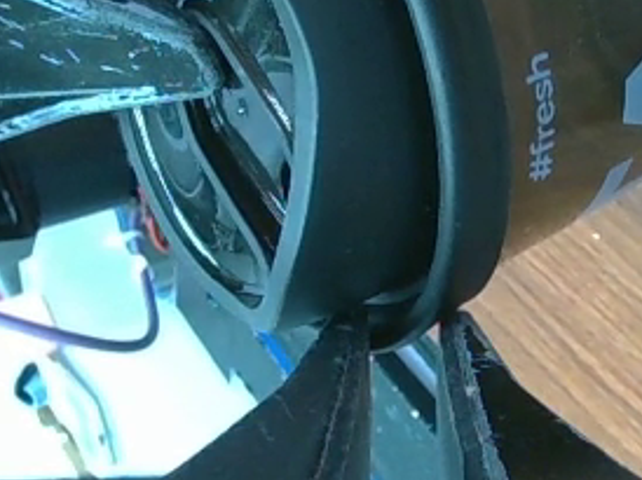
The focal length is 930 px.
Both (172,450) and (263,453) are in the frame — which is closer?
(263,453)

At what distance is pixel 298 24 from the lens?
11.5cm

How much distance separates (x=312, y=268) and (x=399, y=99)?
0.025 m

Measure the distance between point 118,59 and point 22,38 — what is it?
0.049 feet

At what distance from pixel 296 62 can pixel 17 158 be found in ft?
1.234

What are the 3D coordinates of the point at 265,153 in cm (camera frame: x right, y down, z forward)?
(-0.8, -1.3, 14.3)

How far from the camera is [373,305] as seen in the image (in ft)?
0.449

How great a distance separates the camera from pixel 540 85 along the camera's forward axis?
0.127 m

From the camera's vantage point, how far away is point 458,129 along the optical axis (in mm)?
116

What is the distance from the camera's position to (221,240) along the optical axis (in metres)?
0.156

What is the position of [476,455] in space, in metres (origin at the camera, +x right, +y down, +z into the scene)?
(0.015, 0.020, 0.087)

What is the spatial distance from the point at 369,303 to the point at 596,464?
5.8 centimetres

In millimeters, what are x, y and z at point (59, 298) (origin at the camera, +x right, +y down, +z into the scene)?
(-224, 50, 828)

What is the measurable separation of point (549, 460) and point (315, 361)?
4.1 centimetres

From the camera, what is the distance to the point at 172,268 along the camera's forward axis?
0.541 meters

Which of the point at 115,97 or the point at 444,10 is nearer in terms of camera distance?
the point at 444,10

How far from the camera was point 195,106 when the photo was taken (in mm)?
155

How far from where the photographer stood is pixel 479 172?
119 millimetres

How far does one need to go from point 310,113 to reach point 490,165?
24mm

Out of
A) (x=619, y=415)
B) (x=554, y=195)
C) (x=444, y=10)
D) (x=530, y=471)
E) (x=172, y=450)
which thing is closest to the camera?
(x=530, y=471)

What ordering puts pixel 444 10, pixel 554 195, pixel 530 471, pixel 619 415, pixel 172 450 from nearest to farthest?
pixel 530 471 → pixel 444 10 → pixel 554 195 → pixel 619 415 → pixel 172 450

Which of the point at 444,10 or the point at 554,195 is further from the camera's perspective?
the point at 554,195

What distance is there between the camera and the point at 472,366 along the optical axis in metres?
0.115
